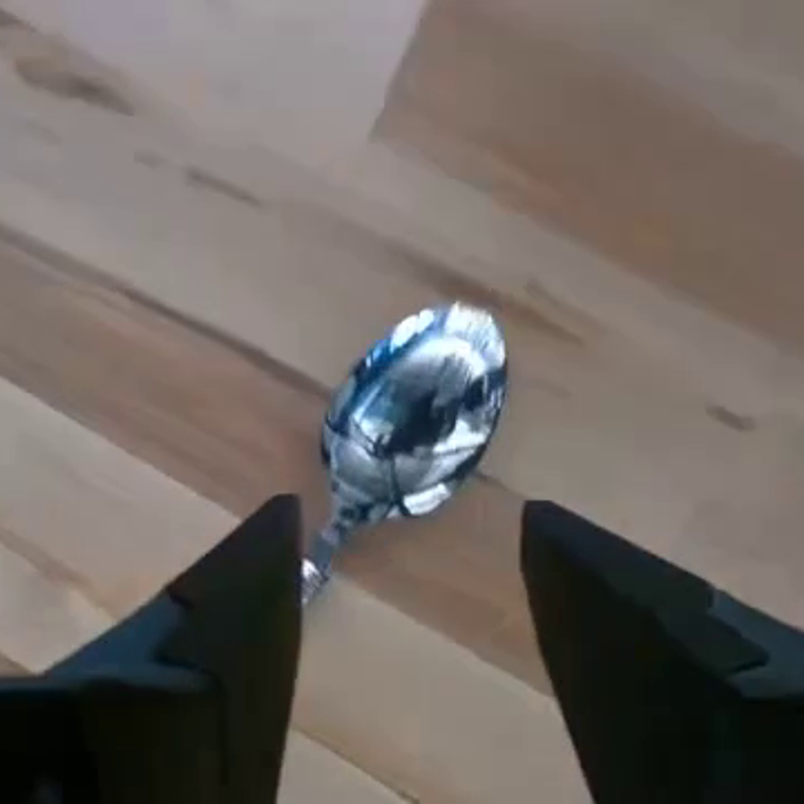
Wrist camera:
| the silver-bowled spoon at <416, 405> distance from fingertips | 5.2cm. |
